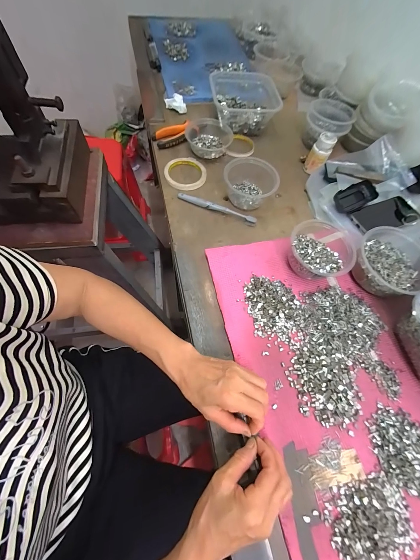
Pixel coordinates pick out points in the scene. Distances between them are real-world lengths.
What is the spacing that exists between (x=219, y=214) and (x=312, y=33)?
0.82m

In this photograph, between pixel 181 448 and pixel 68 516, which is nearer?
pixel 68 516

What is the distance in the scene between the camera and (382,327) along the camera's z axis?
1.322ft

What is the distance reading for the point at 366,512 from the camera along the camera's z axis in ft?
0.92

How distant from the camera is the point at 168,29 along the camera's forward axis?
0.77 metres

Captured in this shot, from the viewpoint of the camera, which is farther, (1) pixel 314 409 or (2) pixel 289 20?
(2) pixel 289 20

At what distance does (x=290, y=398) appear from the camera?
344mm

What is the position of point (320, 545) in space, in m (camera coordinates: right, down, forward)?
(0.136, 0.329, 0.274)

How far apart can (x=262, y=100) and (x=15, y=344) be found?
0.79 meters

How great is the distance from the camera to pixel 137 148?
4.542 ft

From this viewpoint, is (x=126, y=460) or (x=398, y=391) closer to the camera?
(x=398, y=391)

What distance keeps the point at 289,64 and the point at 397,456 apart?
1004 mm

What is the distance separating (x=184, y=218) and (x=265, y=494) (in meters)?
0.45

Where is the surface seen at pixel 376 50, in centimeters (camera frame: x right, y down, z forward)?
(63.8, -87.8, 88.9)

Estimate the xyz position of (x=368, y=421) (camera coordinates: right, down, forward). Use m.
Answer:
(0.240, 0.215, 0.338)

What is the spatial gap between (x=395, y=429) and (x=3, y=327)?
51.6 cm

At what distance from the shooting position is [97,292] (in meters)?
0.33

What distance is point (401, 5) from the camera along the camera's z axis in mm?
787

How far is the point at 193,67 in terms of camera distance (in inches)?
28.73

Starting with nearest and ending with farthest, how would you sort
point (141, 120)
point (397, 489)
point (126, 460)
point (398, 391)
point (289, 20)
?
point (397, 489) → point (398, 391) → point (126, 460) → point (289, 20) → point (141, 120)

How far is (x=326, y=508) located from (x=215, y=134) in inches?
29.48

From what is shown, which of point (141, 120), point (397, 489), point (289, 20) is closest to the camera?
point (397, 489)

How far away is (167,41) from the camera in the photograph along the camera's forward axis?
29.60 inches
